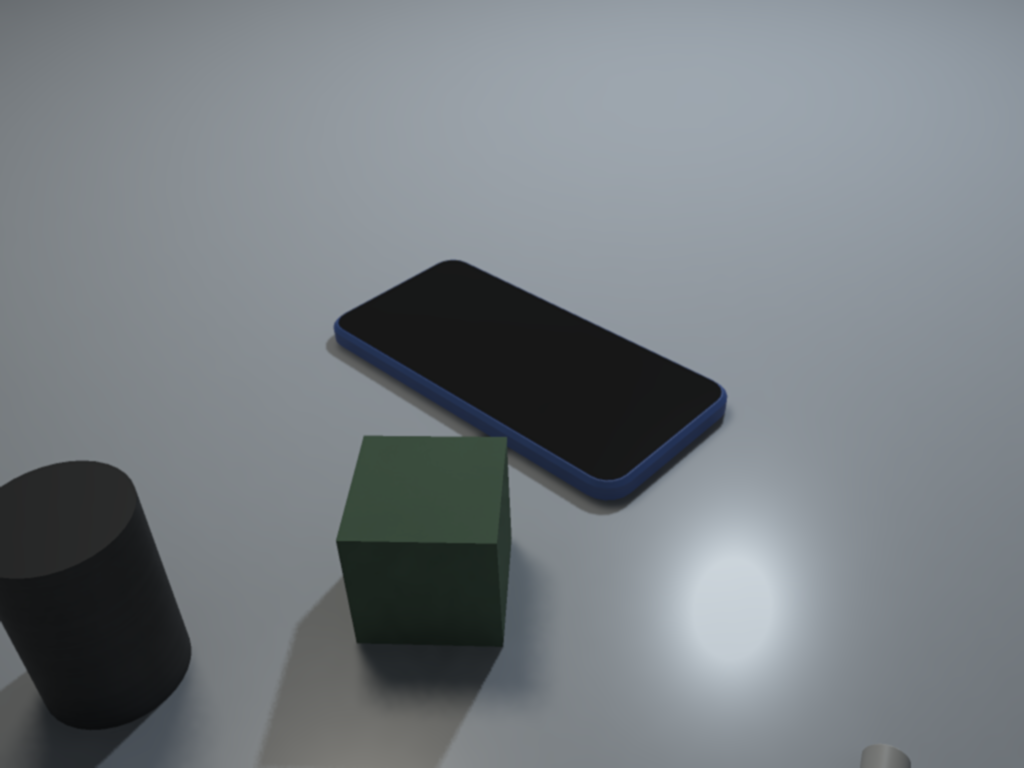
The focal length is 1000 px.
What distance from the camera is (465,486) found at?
262mm

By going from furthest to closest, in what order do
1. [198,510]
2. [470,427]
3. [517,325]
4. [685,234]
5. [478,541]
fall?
[685,234], [517,325], [470,427], [198,510], [478,541]

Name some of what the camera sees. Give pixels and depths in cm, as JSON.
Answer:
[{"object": "cylinder", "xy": [88, 595], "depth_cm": 22.8}, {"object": "block", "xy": [428, 541], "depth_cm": 24.7}]

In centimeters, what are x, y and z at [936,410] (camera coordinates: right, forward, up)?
(14.5, 34.2, -0.9)

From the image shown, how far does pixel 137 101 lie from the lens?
1.939 feet

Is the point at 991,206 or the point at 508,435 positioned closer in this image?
the point at 508,435

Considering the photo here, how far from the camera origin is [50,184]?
0.506 m

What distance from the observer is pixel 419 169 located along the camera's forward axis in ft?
1.656

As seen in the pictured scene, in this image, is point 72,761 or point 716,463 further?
point 716,463

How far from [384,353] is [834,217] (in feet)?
0.720

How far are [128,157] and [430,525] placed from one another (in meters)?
0.366

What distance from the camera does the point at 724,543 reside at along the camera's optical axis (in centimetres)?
29.7

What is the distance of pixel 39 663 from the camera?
0.239m

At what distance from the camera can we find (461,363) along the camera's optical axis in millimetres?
359

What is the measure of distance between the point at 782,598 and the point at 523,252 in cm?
20.8

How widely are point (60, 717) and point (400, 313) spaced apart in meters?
0.187

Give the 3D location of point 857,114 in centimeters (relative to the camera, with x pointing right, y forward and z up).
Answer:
(18.6, 54.0, 14.5)

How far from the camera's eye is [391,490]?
0.858ft
